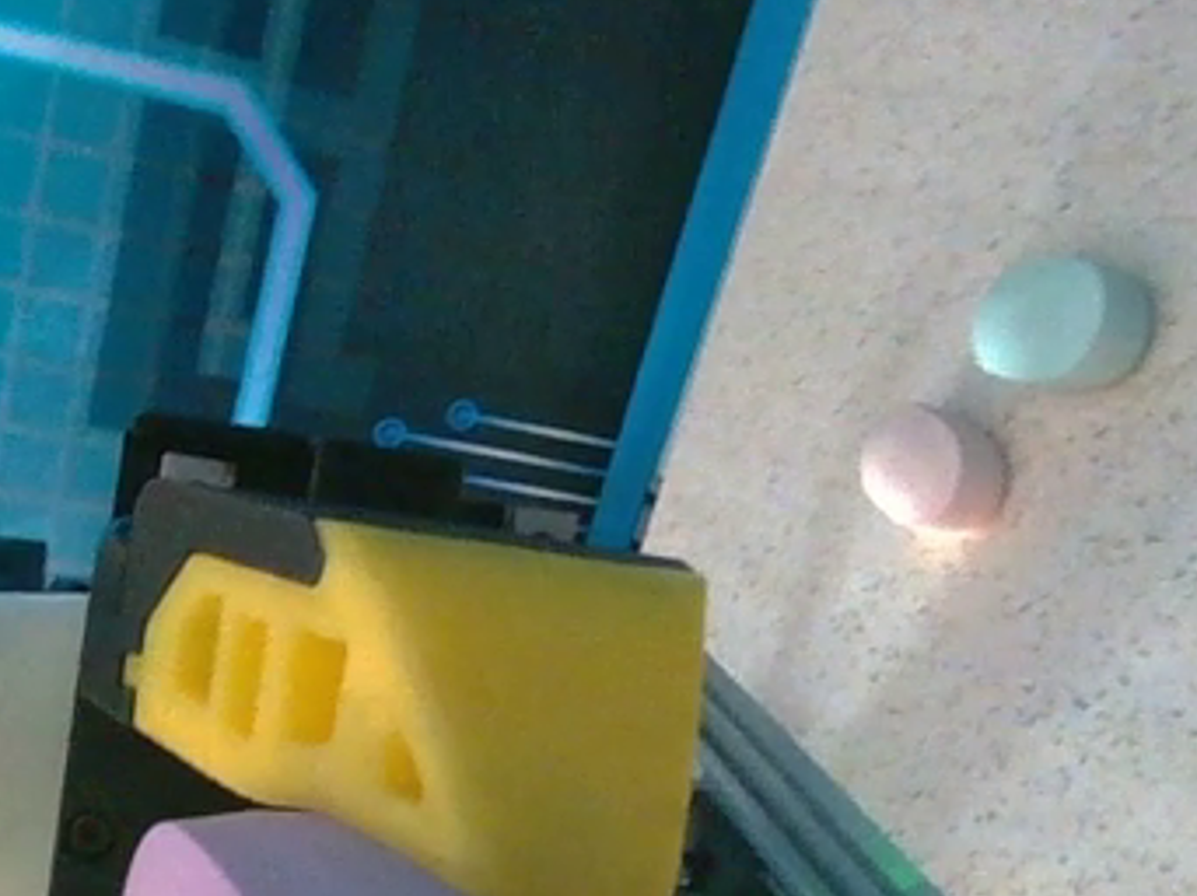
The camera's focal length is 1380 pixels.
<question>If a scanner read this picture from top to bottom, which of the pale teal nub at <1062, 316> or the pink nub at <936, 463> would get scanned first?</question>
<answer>The pale teal nub.</answer>
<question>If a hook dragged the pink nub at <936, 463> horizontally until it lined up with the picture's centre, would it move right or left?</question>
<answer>Left.</answer>
